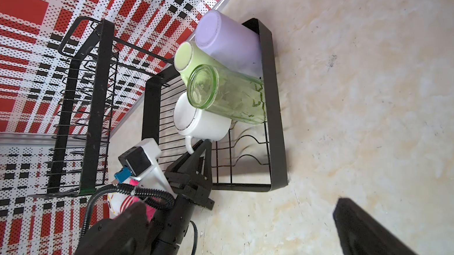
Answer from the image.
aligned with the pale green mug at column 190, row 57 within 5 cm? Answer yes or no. no
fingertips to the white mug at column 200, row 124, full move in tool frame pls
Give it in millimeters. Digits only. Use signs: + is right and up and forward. (-74, -96, 238)
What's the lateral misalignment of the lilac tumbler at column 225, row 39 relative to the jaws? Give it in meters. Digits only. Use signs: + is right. -0.025
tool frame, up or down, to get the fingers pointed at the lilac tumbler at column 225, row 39 up
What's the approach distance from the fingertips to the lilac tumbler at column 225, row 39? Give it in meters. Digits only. 0.253
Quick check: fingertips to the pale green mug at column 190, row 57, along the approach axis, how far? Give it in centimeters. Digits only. 30.6
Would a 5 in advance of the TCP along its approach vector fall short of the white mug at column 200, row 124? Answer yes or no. yes
